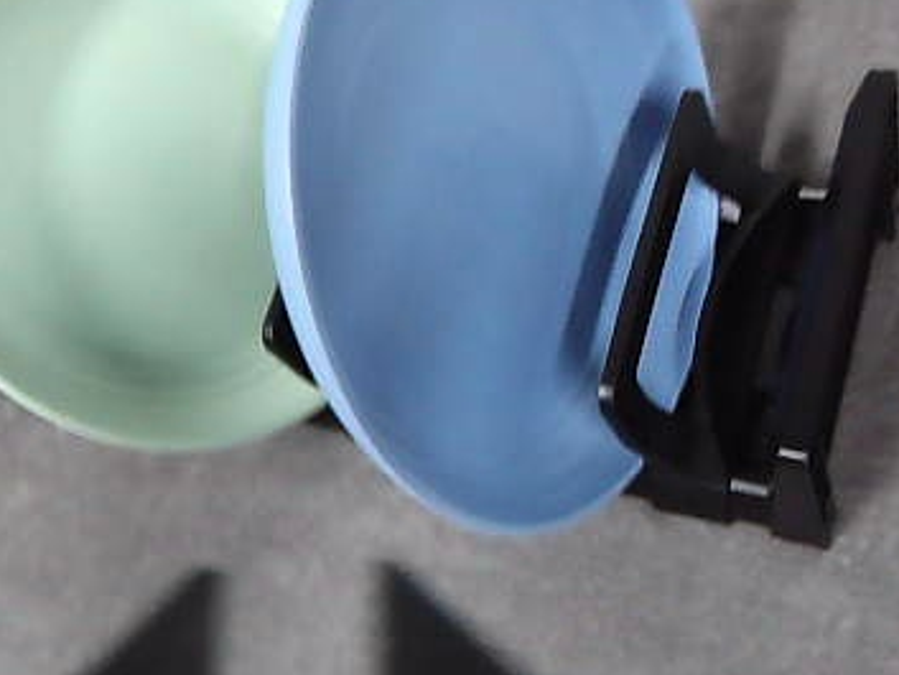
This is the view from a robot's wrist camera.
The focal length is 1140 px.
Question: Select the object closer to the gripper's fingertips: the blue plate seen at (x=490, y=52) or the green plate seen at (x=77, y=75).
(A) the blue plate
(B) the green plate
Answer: A

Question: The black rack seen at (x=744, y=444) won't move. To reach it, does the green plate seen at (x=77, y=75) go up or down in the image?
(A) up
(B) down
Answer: B

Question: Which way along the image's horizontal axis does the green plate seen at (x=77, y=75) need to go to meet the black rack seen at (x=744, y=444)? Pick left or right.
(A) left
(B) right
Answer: B

